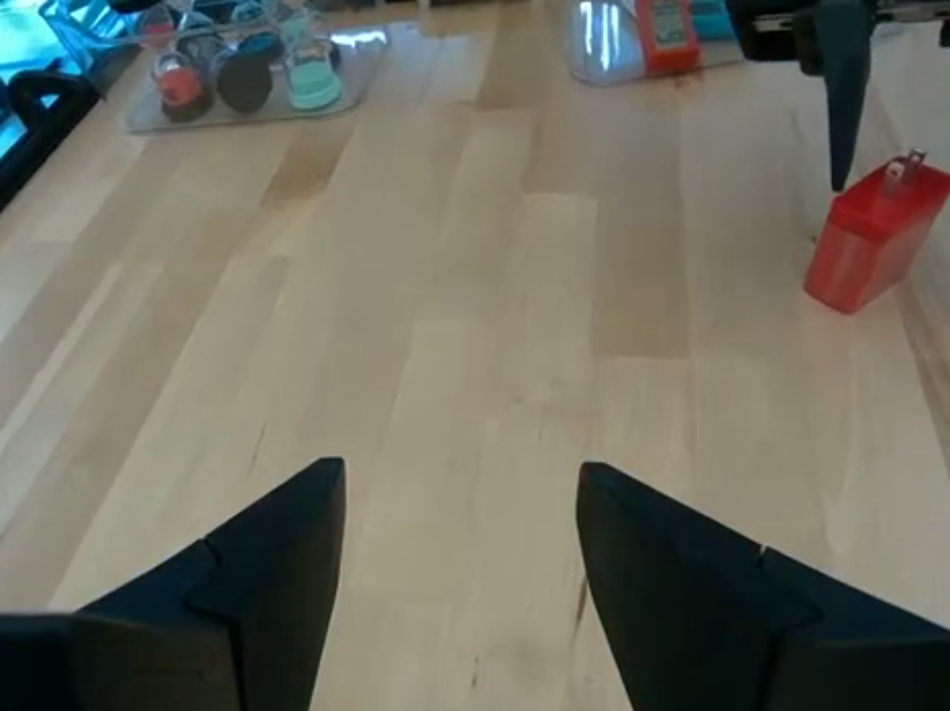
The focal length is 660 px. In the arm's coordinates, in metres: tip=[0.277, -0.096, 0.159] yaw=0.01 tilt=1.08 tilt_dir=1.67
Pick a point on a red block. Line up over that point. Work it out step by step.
Red block: pixel (883, 214)
Spot straight below the gripper: below the picture
Error right in the picture ~ 0.184 m
Error up in the picture ~ 0.178 m
Picture right, in the arm's axes = (cos(yaw), sin(yaw)) = (cos(0.01), sin(0.01)) = (1.000, 0.010)
Picture up, in the arm's axes = (-sin(yaw), cos(yaw)) = (-0.010, 1.000)
Move = error right * picture right + error up * picture up = 0.184 * (1.000, 0.010) + 0.178 * (-0.010, 1.000) = (0.182, 0.180) m
Target = tip + move = (0.277, -0.096) + (0.182, 0.180) = (0.459, 0.084) m
Length of the move = sqrt(0.182**2 + 0.180**2) = 0.256 m
Lined up before the move (within 0.02 m)? 0.256 >= 0.02, so no
